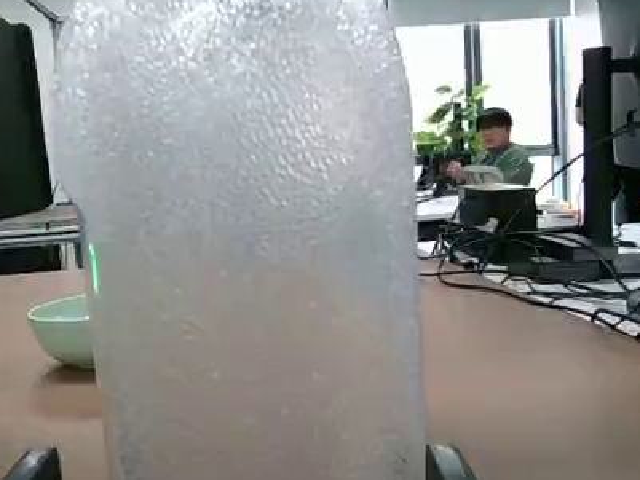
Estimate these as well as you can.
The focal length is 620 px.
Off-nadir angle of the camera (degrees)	84°
